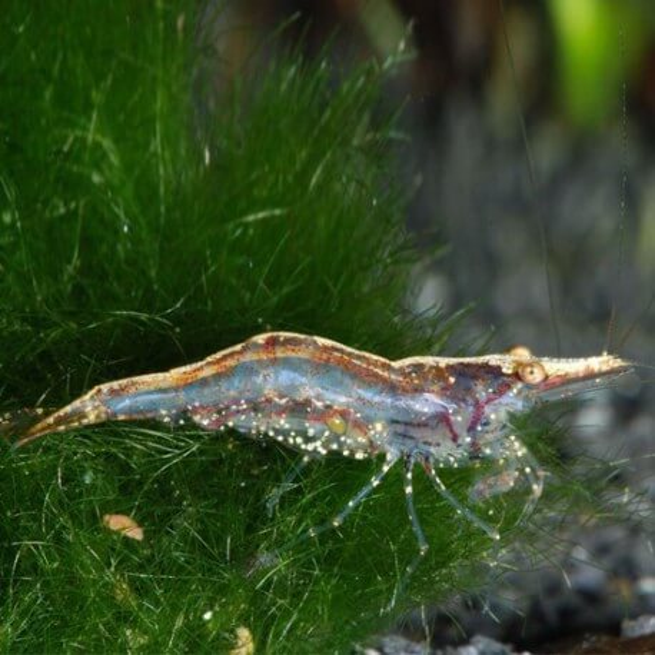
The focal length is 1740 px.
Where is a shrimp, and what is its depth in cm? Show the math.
Location: (356, 409)
Opposite edges: (43, 418), (627, 371)
Size in pixels = sqrt((627 - 43)**2 + (418 - 371)**2) = 586 px
True size ~ 2.5 cm
Depth = focal length * true size / size in pixels = 1740 * 2.5 / 586 = 7.4 cm
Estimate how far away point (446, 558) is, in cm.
8.1
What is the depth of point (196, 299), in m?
0.086
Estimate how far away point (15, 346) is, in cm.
8.3
